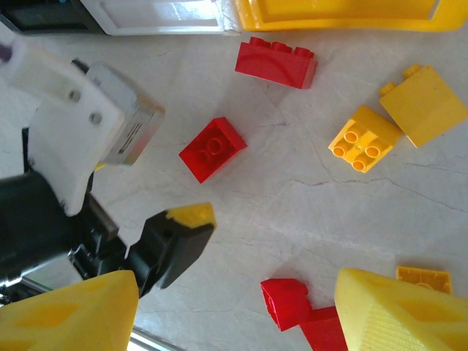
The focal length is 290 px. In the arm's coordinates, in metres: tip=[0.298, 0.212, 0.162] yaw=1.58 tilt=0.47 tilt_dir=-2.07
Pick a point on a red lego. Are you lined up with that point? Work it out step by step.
Red lego: at (218, 142)
Where the gripper would land: (311, 179)
Offset right in the picture ≈ -0.071 m
Offset up in the picture ≈ 0.030 m
Picture right, in the arm's axes = (cos(yaw), sin(yaw)) = (cos(1.58), sin(1.58)) = (-0.009, 1.000)
Picture up, in the arm's axes = (-sin(yaw), cos(yaw)) = (-1.000, -0.009)
Move = offset right × picture right + offset up × picture up = -0.071 × (-0.009, 1.000) + 0.030 × (-1.000, -0.009) = (-0.029, -0.071) m
Target = tip + move = (0.298, 0.212) + (-0.029, -0.071) = (0.269, 0.141) m
Length of the move = √((-0.029)² + (-0.071)²) = 0.077 m
Lined up (within 0.02 m)? 0.077 ≥ 0.02, so no
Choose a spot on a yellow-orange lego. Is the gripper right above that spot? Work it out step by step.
Yellow-orange lego: at (368, 137)
Where the gripper would land: (311, 179)
Offset right in the picture ≈ 0.037 m
Offset up in the picture ≈ 0.037 m
Picture right, in the arm's axes = (cos(yaw), sin(yaw)) = (cos(1.58), sin(1.58)) = (-0.009, 1.000)
Picture up, in the arm's axes = (-sin(yaw), cos(yaw)) = (-1.000, -0.009)
Move = offset right × picture right + offset up × picture up = 0.037 × (-0.009, 1.000) + 0.037 × (-1.000, -0.009) = (-0.037, 0.037) m
Target = tip + move = (0.298, 0.212) + (-0.037, 0.037) = (0.261, 0.249) m
Length of the move = √((-0.037)² + 0.037²) = 0.052 m
Lined up (within 0.02 m)? 0.052 ≥ 0.02, so no
